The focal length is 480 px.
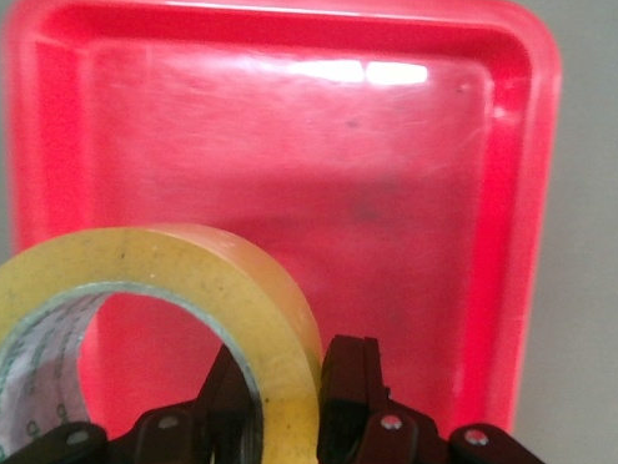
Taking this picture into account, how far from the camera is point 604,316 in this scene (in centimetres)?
27.6

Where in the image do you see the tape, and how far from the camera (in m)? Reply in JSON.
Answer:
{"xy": [125, 333], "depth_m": 0.284}

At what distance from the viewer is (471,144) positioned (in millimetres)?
253

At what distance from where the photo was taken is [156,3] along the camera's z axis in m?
0.221

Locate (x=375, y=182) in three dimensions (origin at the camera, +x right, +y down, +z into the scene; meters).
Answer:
(0.036, -0.027, 0.260)

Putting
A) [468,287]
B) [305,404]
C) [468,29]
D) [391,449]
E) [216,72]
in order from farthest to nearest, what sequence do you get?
1. [468,287]
2. [216,72]
3. [468,29]
4. [305,404]
5. [391,449]

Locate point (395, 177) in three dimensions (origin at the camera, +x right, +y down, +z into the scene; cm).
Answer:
(4.7, -2.9, 25.9)

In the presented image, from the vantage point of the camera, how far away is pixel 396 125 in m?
0.252

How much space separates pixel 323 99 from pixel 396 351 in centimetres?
14.9

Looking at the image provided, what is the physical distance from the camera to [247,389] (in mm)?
126

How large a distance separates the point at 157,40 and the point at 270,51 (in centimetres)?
5.7

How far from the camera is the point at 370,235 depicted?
0.876 feet

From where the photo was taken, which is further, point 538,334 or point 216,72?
point 538,334

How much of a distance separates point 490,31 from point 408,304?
150 mm

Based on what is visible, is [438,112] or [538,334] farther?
[538,334]

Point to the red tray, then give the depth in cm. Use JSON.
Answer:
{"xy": [300, 159], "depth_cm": 25.8}

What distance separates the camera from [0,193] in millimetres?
267

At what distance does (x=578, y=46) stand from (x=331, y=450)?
236mm

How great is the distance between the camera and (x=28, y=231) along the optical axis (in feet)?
0.816
